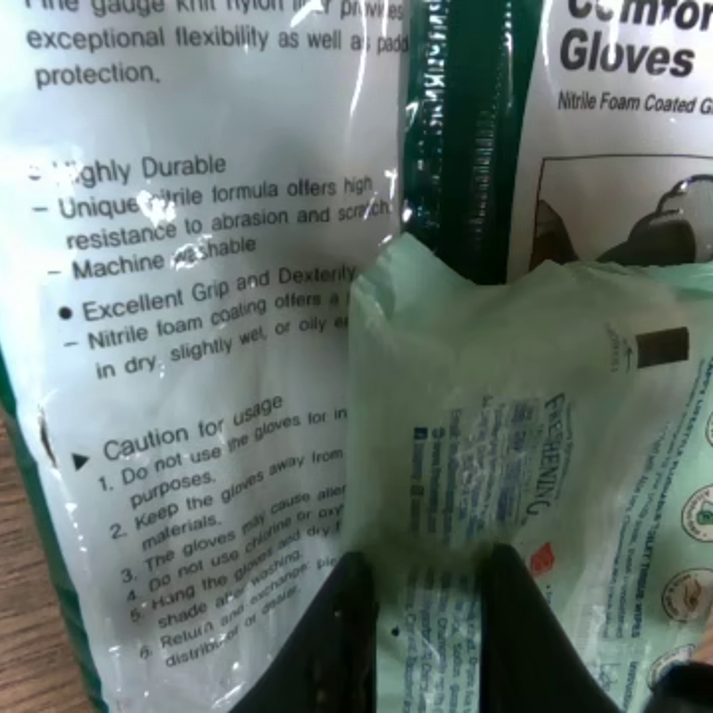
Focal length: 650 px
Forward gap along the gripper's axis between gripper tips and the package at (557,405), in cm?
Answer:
0.8 centimeters
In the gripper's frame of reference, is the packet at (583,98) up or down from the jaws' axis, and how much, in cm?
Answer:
6.5 centimeters up
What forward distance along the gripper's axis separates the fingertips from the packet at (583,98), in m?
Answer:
0.037 meters
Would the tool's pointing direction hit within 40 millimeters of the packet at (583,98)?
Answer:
no
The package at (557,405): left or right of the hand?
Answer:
right
